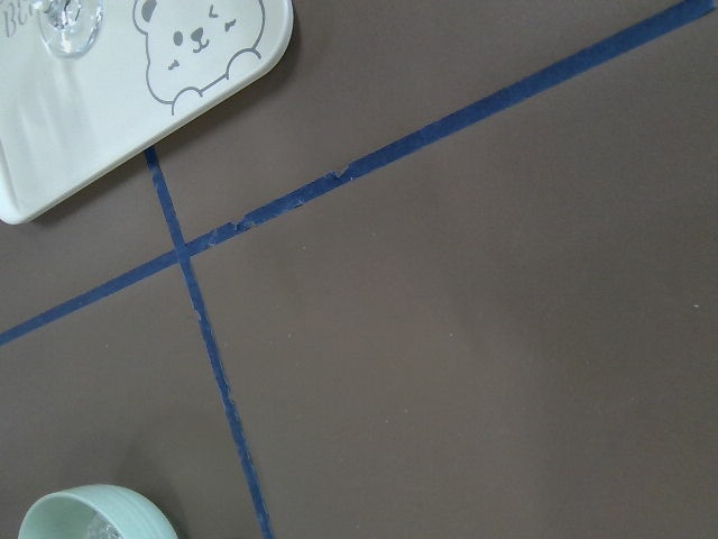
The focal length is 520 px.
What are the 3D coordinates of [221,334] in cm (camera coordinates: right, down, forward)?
(-9.3, 4.4, 34.8)

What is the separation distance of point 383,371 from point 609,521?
135mm

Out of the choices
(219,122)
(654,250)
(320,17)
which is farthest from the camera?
(219,122)

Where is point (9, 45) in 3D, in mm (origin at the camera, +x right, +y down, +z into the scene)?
(-283, -179, 416)

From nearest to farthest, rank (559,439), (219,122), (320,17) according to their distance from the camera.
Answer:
(559,439), (320,17), (219,122)

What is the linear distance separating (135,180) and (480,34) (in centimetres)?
25.4

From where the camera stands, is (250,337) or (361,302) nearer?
(361,302)

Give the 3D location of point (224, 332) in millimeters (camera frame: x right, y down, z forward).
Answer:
(-90, 44, 347)

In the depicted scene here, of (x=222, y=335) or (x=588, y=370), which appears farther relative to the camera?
(x=222, y=335)

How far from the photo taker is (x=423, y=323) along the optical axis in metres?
0.288

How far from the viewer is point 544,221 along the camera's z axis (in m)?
0.257

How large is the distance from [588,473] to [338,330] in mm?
152

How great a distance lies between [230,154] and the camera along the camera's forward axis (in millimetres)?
334

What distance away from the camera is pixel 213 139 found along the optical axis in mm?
339

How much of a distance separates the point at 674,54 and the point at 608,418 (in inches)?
6.70

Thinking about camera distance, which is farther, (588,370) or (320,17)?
(320,17)

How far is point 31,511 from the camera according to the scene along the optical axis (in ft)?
1.181

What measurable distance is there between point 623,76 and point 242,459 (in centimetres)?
31.5

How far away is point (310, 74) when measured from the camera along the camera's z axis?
306 millimetres

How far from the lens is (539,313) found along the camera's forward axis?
262mm

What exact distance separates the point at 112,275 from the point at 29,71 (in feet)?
0.589

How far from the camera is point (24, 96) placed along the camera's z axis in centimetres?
41.3

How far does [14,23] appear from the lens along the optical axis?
0.412 meters
